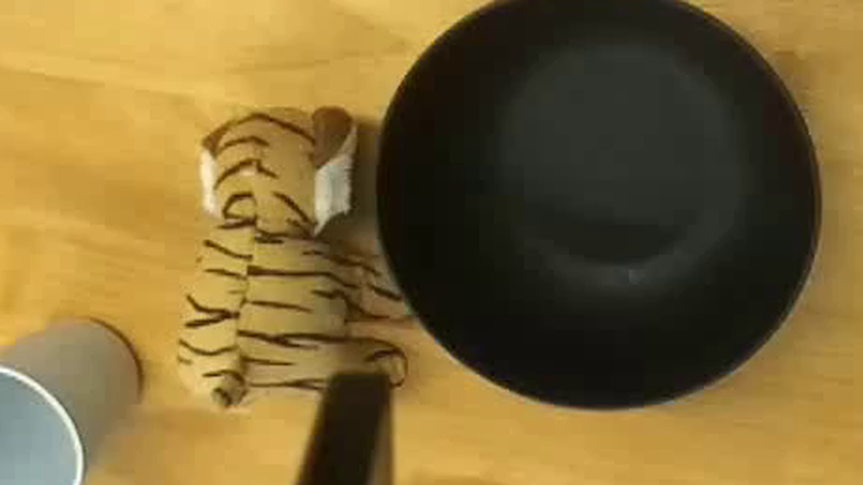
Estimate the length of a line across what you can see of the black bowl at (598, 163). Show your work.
Physical span ≈ 17.2 cm
Edges: (379, 195), (819, 195)
Apparent span = 819 - 379 = 440 px
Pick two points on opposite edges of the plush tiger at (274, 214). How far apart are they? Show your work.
Physical span ≈ 11.5 cm
Edges: (258, 111), (301, 390)
Apparent span = sqrt((301 - 258)^2 + (390 - 111)^2) = 282 px
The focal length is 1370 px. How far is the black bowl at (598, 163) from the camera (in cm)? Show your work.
Distance from the camera = focal length * physical span / apparent span = 1370 * 17.2 / 440 = 53.6 cm
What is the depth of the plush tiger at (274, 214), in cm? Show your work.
Distance from the camera = focal length * physical span / apparent span = 1370 * 11.5 / 282 = 55.9 cm
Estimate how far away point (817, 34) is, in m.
0.550
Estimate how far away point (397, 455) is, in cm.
65.4
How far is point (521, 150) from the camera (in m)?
0.586
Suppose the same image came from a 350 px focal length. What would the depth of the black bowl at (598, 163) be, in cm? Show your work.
Distance from the camera = focal length * physical span / apparent span = 350 * 17.2 / 440 = 13.7 cm
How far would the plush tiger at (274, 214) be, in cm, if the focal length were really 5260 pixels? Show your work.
Distance from the camera = focal length * physical span / apparent span = 5260 * 11.5 / 282 = 214.5 cm
